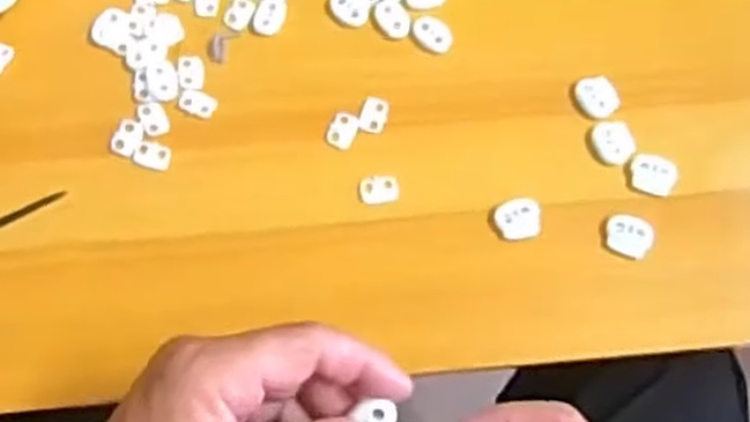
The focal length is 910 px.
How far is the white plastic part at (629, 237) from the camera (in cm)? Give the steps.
Edge pixels: (603, 236), (655, 236)
Physical size ≈ 2.6 cm
Size in the image = 655 − 603 = 52 px
Distance = focal length × physical size ÷ size in the image = 910 × 2.6 ÷ 52 = 45.5 cm
